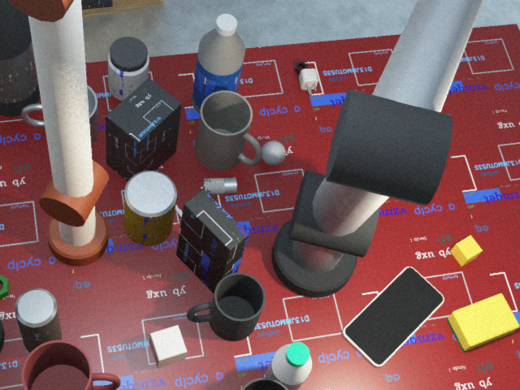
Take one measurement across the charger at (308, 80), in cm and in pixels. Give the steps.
True size ≈ 4.3 cm
Edge pixels: (307, 69), (310, 95)
Size in the image = √((310 - 307)² + (95 - 69)²) = 26 px
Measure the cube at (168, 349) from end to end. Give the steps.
True size ≈ 5.0 cm
Edge pixels: (162, 330), (173, 363)
Size in the image = √((173 - 162)² + (363 - 330)²) = 35 px
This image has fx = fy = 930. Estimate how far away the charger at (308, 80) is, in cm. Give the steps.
Depth = focal length · true size / size in the image = 930 · 4.3 / 26 = 153.8 cm
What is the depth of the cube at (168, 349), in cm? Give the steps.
Depth = focal length · true size / size in the image = 930 · 5.0 / 35 = 132.9 cm
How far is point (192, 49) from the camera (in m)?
2.517
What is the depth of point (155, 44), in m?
2.508
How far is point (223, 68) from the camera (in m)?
1.386
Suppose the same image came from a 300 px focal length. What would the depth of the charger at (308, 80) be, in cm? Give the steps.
Depth = focal length · true size / size in the image = 300 · 4.3 / 26 = 49.6 cm
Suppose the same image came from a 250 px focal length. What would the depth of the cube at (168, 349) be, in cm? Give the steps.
Depth = focal length · true size / size in the image = 250 · 5.0 / 35 = 35.7 cm
